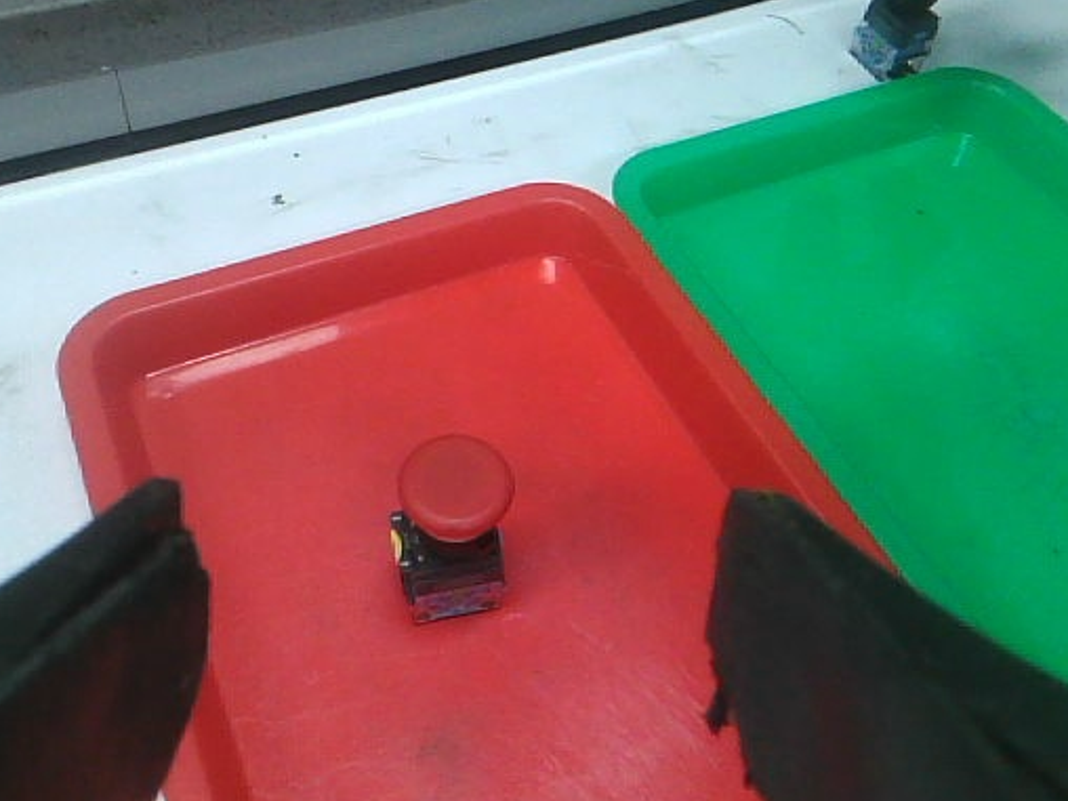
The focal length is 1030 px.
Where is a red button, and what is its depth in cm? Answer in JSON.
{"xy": [455, 484], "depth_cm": 33.7}
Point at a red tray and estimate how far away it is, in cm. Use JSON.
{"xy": [528, 734], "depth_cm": 36.1}
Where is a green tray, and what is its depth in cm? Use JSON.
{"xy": [913, 253], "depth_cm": 52.9}
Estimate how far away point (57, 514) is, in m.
0.41
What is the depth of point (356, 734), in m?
0.36
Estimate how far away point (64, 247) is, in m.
0.50
